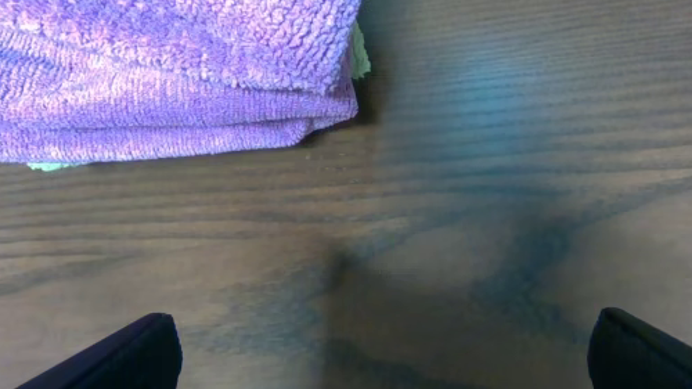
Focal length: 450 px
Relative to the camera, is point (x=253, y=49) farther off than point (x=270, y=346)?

no

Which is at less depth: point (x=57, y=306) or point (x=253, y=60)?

point (x=253, y=60)

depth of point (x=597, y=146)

approximately 18.1 centimetres

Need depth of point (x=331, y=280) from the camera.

approximately 18.6 centimetres

